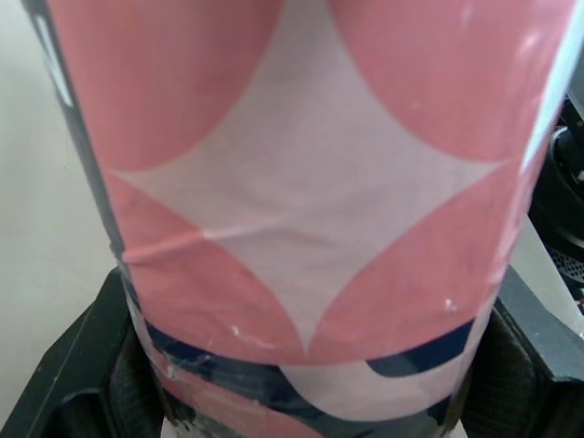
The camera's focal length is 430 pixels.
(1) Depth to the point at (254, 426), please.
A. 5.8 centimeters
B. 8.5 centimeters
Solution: A. 5.8 centimeters
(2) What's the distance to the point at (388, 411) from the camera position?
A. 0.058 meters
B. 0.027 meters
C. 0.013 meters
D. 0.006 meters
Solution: A. 0.058 meters
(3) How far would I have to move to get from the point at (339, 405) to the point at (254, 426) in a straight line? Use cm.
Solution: 1.2 centimeters
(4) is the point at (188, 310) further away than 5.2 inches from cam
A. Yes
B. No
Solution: B. No
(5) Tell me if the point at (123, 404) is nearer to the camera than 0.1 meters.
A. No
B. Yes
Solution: B. Yes
